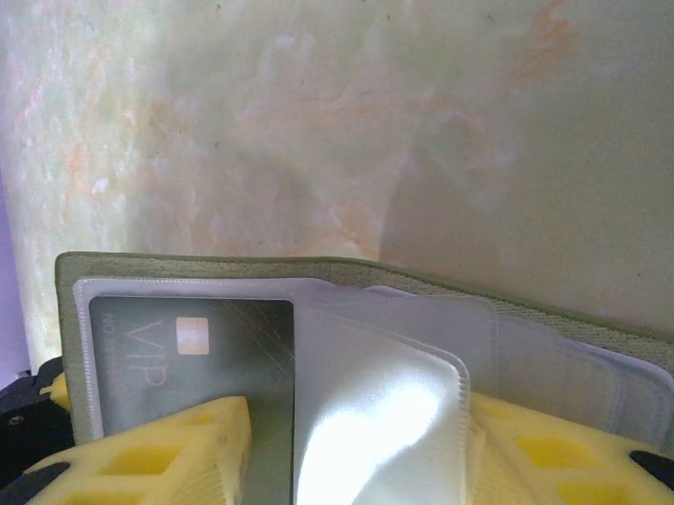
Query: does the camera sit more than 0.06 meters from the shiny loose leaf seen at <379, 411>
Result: Yes
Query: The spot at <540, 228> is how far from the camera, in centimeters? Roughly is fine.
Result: 8
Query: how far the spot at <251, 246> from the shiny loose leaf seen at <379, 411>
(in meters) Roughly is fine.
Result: 0.08
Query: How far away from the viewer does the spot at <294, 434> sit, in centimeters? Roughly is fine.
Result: 11
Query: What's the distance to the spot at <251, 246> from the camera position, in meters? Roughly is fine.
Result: 0.15
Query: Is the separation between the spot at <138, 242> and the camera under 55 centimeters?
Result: Yes
